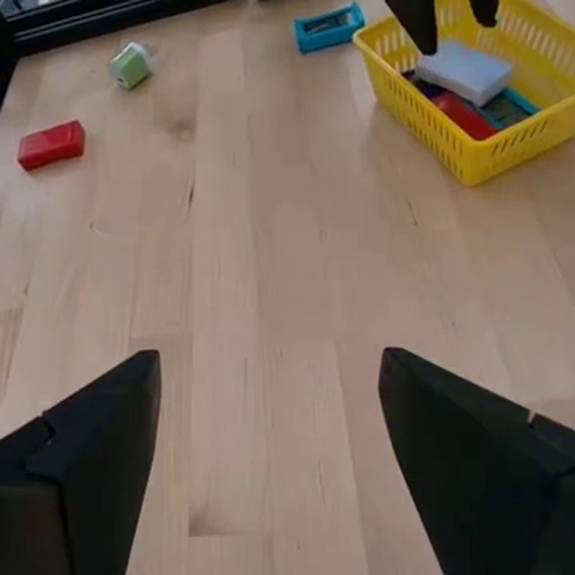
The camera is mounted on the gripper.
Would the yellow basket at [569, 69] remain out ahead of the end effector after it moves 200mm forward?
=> yes
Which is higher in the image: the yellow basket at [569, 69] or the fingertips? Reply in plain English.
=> The yellow basket at [569, 69] is higher in the image.
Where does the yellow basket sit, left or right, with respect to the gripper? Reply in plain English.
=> I'm going with right.
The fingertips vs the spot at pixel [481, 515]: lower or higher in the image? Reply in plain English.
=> In the image, the fingertips appear higher than the spot at pixel [481, 515].
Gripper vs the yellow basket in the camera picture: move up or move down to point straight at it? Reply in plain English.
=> I'd say up.
